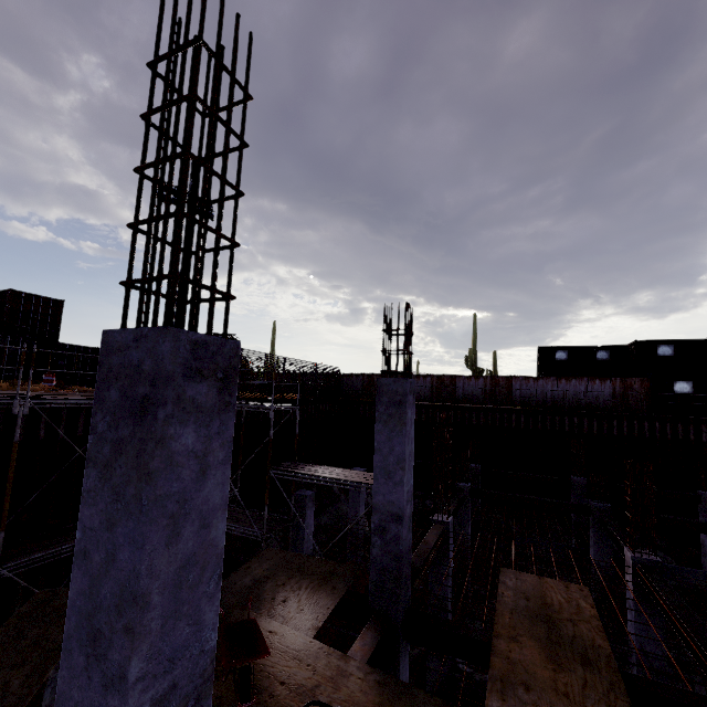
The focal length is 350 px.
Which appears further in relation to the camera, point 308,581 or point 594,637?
point 308,581

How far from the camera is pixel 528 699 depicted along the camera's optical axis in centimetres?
451

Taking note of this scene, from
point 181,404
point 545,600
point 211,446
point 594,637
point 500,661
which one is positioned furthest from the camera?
point 545,600

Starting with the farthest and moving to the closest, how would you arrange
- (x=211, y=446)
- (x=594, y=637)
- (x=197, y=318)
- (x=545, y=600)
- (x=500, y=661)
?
(x=545, y=600) → (x=594, y=637) → (x=500, y=661) → (x=197, y=318) → (x=211, y=446)

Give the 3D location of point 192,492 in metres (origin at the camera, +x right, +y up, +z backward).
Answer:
(-0.99, -0.85, -2.17)

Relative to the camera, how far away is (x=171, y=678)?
6.67ft

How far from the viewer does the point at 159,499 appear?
197cm

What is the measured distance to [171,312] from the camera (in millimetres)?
2129

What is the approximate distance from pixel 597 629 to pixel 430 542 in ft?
13.1

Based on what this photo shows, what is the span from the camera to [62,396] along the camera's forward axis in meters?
10.8

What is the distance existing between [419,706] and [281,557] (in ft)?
15.0

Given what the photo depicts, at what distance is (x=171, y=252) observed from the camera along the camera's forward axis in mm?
2639

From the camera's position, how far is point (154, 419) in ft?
6.48

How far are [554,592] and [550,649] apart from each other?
75.3 inches

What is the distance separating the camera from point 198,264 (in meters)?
2.31

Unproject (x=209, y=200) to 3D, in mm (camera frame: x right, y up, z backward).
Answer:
(-1130, 1200, -2771)

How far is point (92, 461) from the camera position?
2154 millimetres

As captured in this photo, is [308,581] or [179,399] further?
[308,581]

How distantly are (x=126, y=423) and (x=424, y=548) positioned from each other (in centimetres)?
887

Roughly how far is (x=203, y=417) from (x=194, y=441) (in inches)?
6.1

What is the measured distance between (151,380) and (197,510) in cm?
86

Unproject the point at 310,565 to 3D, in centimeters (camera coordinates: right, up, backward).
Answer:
(-94, -468, -782)

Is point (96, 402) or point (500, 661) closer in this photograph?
point (96, 402)
